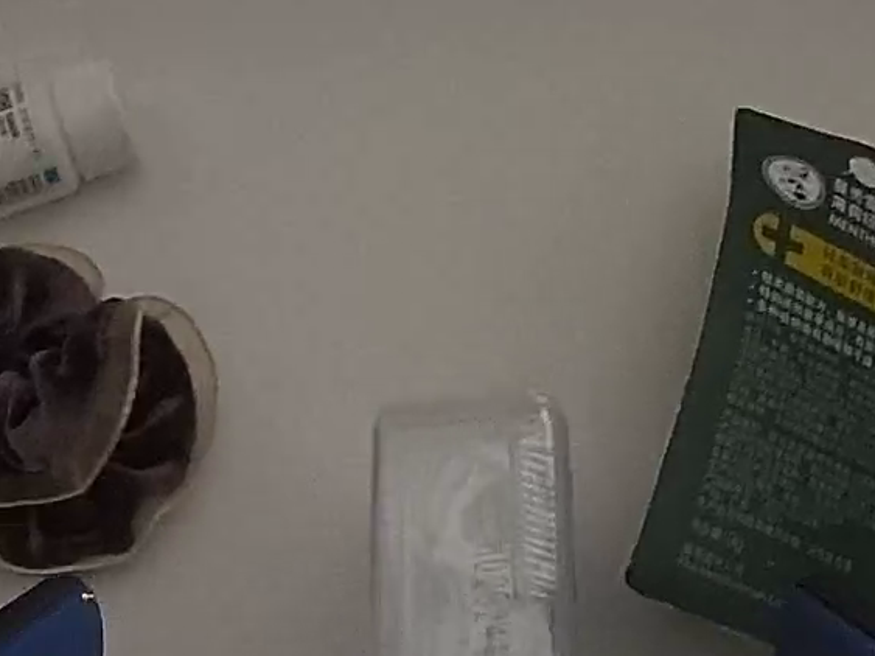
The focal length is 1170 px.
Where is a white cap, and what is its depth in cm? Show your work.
Location: (81, 87)
Opposite edges: (75, 63), (105, 175)
Span in pixels = √((105 − 75)² + (175 − 63)²) = 116 px
True span ≈ 2.5 cm
Distance = focal length × true span ÷ span in pixels = 1170 × 2.5 ÷ 116 = 25.2 cm
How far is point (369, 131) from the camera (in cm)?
26.2
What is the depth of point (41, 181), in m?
0.24
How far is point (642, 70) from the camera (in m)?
0.27
